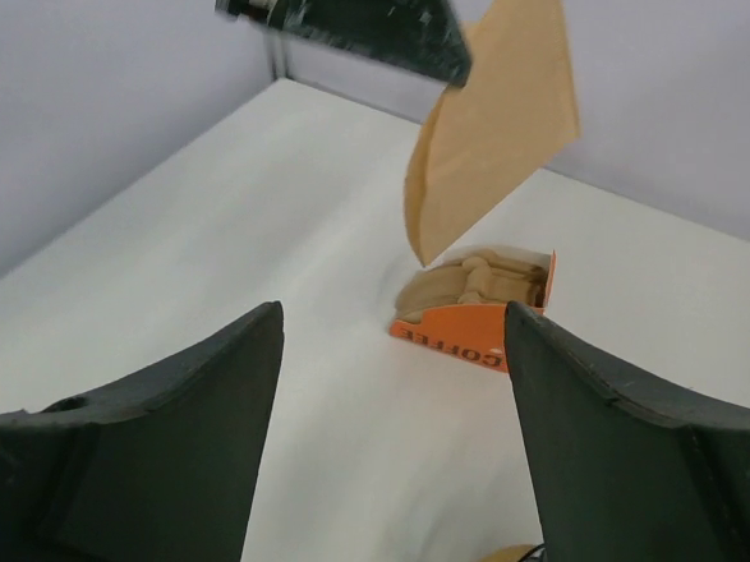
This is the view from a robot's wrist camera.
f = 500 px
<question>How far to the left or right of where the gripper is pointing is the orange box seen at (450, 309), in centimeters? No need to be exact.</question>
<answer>Right by 5 cm.</answer>
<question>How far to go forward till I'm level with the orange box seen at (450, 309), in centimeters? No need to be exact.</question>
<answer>~15 cm.</answer>
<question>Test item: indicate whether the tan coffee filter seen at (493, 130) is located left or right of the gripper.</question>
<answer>Right.</answer>
